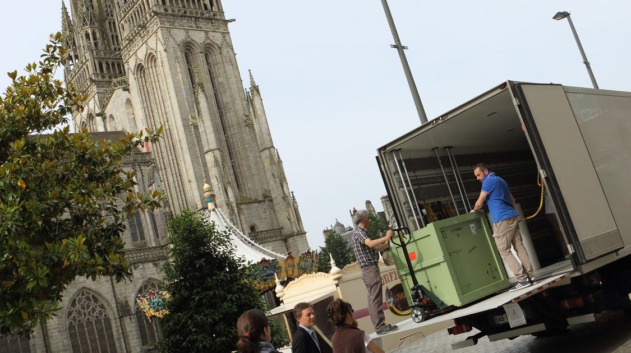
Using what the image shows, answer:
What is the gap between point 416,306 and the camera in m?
7.27

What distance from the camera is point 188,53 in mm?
48000

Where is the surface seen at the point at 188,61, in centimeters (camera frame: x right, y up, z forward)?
(-1029, 927, 4800)

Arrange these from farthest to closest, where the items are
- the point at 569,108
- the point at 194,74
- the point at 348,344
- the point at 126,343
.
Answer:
the point at 194,74 → the point at 126,343 → the point at 569,108 → the point at 348,344

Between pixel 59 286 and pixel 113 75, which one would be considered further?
pixel 113 75

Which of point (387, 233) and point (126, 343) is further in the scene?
point (126, 343)

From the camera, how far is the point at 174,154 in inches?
1832

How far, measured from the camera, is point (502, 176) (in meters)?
11.8

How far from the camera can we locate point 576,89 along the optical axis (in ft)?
26.8

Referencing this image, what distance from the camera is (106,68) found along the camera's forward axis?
60.6 m

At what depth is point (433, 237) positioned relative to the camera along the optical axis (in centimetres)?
723

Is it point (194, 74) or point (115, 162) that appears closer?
point (115, 162)

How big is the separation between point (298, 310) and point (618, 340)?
490 centimetres

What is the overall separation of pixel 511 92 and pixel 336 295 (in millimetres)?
5900

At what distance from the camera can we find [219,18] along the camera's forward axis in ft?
164

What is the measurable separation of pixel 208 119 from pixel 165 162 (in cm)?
514

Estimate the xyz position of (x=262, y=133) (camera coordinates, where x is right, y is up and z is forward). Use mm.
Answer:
(-4300, 3499, 48438)

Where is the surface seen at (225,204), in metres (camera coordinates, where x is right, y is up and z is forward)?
(-6.64, -2.08, 43.69)

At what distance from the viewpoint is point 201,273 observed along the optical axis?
10.1m

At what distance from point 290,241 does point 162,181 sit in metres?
11.2

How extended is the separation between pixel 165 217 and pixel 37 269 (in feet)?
116

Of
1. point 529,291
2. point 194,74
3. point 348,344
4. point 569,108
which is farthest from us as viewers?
point 194,74

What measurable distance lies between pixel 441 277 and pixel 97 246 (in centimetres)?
600
